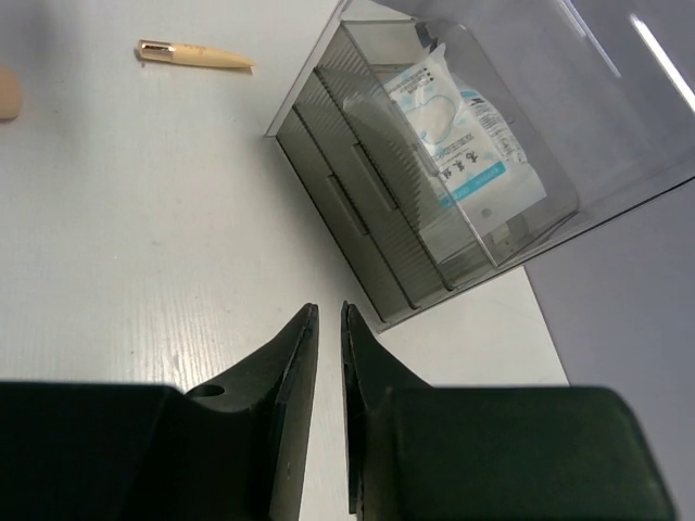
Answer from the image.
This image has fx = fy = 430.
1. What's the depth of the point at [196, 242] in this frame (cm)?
38.1 cm
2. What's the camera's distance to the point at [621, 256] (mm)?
505 mm
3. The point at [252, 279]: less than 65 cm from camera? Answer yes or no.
Yes
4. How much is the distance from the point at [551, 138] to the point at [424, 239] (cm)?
18.7 cm
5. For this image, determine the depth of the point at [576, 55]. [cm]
40.3 cm
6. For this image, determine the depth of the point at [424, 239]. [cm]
37.1 cm
